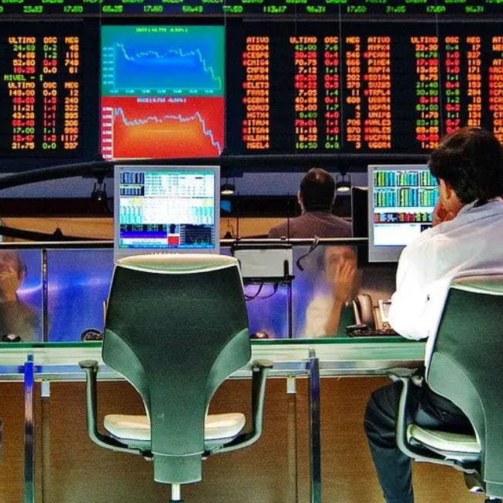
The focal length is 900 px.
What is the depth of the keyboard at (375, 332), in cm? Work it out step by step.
Opposite edges: (345, 333), (396, 333)
Real size across the view: about 21.5 cm
Apparent size = 396 - 345 = 51 px
Depth = focal length * real size / apparent size = 900 * 21.5 / 51 = 379.4 cm
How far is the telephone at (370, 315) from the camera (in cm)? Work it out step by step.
Opposite edges: (345, 333), (396, 333)
Real size across the view: about 21.9 cm
Apparent size = 396 - 345 = 51 px
Depth = focal length * real size / apparent size = 900 * 21.9 / 51 = 386.5 cm
